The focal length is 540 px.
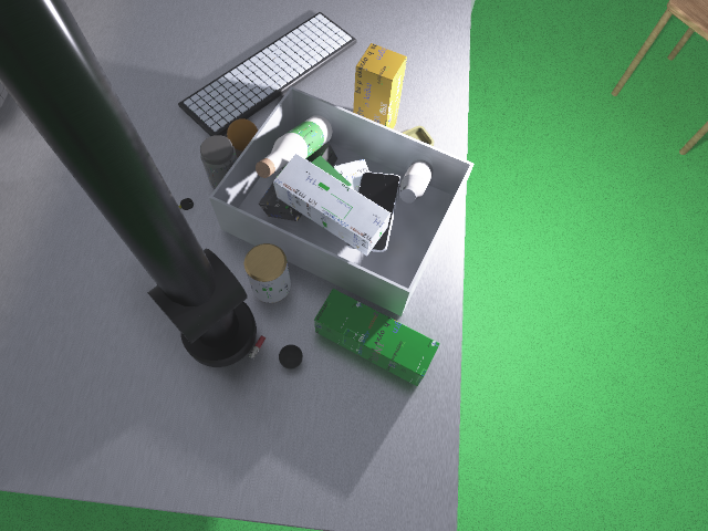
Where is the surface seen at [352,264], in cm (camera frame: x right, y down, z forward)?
(-0.3, -0.1, 92.5)

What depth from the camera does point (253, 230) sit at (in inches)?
39.49

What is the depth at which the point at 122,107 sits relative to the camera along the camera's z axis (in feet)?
1.681

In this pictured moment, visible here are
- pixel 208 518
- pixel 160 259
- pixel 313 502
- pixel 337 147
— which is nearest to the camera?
pixel 160 259

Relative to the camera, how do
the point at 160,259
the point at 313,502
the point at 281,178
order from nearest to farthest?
the point at 160,259 < the point at 313,502 < the point at 281,178

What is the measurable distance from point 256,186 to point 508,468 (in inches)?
46.75

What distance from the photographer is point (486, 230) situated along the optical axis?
2030mm

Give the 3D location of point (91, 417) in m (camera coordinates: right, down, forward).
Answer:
(-0.449, 0.260, 0.916)

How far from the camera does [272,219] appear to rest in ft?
3.577

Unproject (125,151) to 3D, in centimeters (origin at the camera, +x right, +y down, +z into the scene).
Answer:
(-22.2, -11.1, 52.0)

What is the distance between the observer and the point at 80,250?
1.048m

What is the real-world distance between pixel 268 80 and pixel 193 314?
67.4 centimetres

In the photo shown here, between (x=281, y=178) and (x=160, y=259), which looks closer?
(x=160, y=259)

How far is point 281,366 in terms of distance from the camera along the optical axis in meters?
0.966

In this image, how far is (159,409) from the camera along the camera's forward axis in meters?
0.926

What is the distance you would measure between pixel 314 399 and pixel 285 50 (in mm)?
820

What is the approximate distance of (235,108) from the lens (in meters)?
1.190

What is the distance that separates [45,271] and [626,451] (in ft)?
5.612

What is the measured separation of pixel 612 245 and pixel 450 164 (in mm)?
1258

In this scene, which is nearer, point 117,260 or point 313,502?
point 313,502

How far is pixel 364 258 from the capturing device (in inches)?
41.78

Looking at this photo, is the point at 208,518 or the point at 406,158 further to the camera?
the point at 208,518

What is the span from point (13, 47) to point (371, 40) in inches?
41.07
